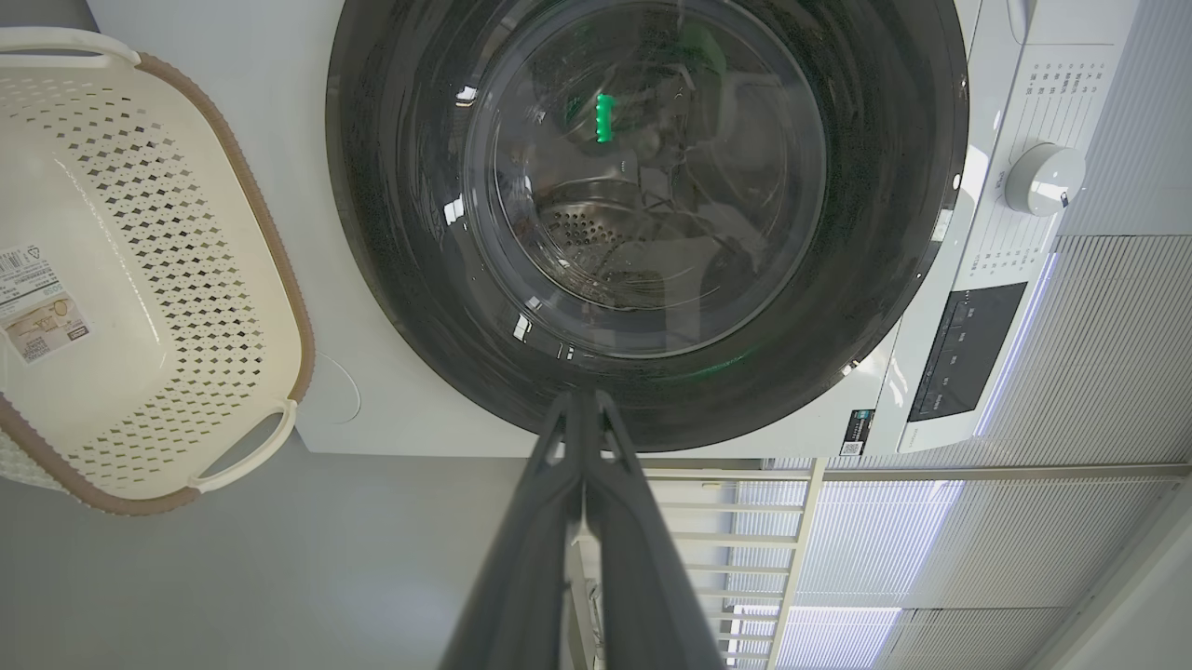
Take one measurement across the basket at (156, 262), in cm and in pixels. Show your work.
Real size ≈ 29.1 cm
Edge pixels: (156, 60), (156, 512)
Size in pixels = 512 - 60 = 452 px
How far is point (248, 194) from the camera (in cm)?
36.0
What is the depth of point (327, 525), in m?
0.601
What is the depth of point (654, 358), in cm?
40.5
